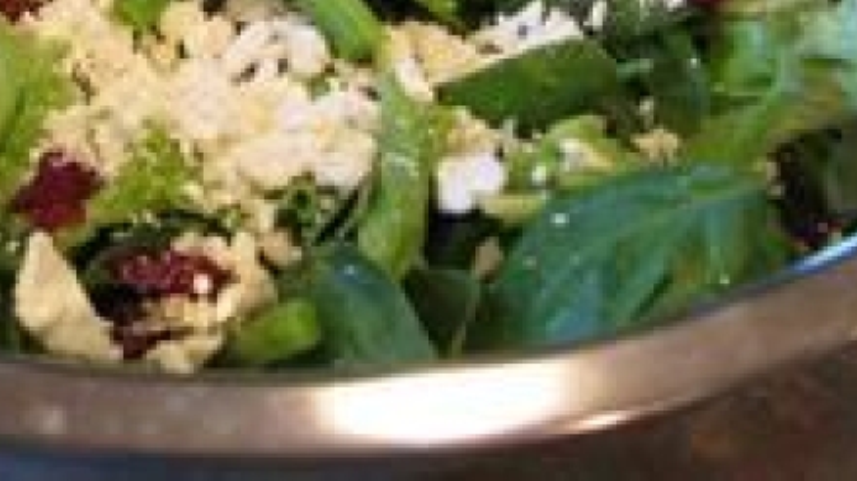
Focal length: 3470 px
How wide is the crumbled white cheese located at (59, 306), so I know how far to open the claw? [cm] Answer in JSON. Answer: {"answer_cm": 0.9}
What is the length of the crumbled white cheese located at (59, 306) at its widest or tallest, whichever is longer? [cm] Answer in JSON. Answer: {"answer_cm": 1.7}
I need the length of the dried cranberry located at (171, 272). [cm] Answer in JSON. Answer: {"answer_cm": 1.7}
How far away from the viewer does the dried cranberry located at (171, 272) sit? [cm] Answer in JSON. Answer: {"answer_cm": 47.8}
Give me the depth of the leafy green located at (631, 257). [cm] Answer in JSON. Answer: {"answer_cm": 47.2}
